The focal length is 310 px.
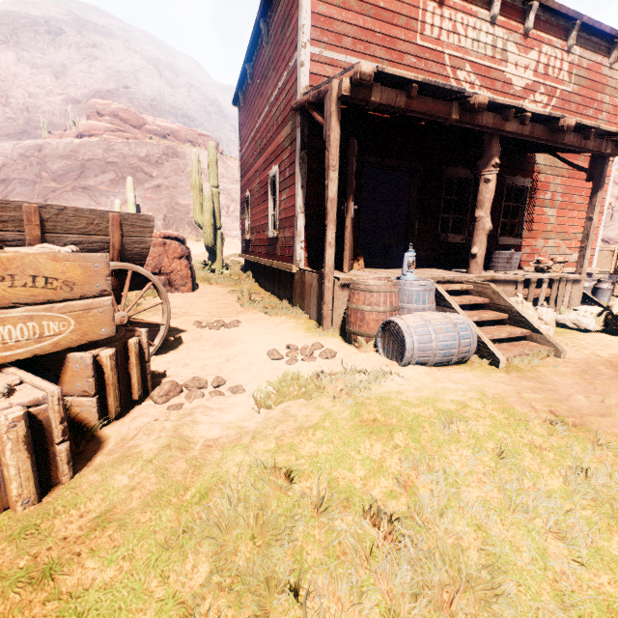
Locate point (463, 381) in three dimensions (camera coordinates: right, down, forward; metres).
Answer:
(1.60, 0.75, 3.20)

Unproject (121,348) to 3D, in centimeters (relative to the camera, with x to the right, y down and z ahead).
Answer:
(-142, 29, 233)

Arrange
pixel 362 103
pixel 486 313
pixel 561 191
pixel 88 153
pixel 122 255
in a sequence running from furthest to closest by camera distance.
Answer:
pixel 88 153 → pixel 561 191 → pixel 486 313 → pixel 362 103 → pixel 122 255

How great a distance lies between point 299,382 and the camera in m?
2.74

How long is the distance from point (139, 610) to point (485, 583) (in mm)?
1384

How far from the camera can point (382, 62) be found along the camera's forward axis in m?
6.29

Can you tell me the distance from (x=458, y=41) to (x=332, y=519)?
9.24 metres

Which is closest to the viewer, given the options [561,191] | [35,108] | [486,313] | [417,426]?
[417,426]

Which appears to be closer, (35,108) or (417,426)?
(417,426)

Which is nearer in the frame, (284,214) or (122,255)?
(122,255)

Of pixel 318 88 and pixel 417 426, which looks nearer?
pixel 417 426

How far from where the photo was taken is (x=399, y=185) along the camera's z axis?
624 inches

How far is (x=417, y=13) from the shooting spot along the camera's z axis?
6.34 meters

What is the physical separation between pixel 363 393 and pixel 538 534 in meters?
1.34

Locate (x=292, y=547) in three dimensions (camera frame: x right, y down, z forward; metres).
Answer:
(-0.08, 1.09, 1.42)

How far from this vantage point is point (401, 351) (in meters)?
3.53

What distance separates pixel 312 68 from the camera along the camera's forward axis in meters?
5.83

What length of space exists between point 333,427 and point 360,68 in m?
4.17

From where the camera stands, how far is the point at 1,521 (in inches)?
53.3

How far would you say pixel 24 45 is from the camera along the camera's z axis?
66000 millimetres

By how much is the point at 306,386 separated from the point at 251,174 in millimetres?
9791

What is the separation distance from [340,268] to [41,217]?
15.1 feet

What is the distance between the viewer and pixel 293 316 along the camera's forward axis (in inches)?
236
